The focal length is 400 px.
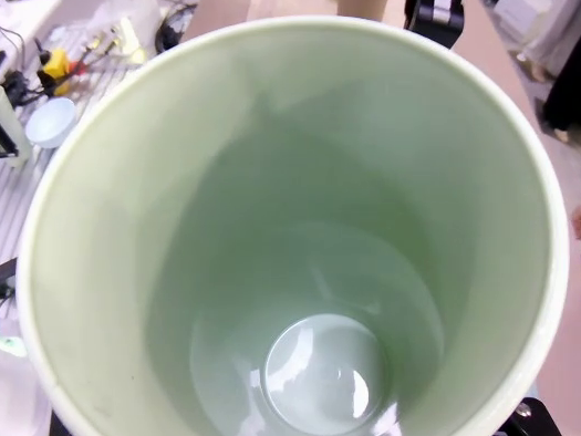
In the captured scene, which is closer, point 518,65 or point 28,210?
point 28,210

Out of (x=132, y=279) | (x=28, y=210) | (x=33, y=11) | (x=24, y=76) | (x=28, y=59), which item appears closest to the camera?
(x=132, y=279)

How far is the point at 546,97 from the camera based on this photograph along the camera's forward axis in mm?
1901

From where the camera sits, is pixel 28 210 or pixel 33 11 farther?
pixel 33 11

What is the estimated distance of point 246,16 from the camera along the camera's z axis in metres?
0.666

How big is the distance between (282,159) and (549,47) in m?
2.405

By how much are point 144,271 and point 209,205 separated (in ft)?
0.110

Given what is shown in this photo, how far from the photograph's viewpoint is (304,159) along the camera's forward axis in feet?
0.464

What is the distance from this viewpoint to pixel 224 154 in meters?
0.136

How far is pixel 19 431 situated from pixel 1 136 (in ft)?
1.530

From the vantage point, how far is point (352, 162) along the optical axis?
137 millimetres

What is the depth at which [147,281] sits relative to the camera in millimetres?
128

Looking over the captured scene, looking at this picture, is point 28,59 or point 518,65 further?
point 518,65

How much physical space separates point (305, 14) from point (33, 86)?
61.0 cm

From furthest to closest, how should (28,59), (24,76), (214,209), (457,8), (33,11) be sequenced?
1. (33,11)
2. (28,59)
3. (24,76)
4. (457,8)
5. (214,209)

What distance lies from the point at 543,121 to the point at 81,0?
10.114ft

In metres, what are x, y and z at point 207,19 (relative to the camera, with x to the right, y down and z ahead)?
(-0.155, -0.363, 0.664)

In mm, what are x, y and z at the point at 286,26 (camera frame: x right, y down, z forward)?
(-2, -57, 110)

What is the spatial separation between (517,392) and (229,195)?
114 millimetres

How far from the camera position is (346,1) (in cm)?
52.6

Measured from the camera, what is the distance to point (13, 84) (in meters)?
0.716

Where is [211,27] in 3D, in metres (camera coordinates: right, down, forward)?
(-0.141, -0.337, 0.647)

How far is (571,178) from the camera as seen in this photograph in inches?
63.44
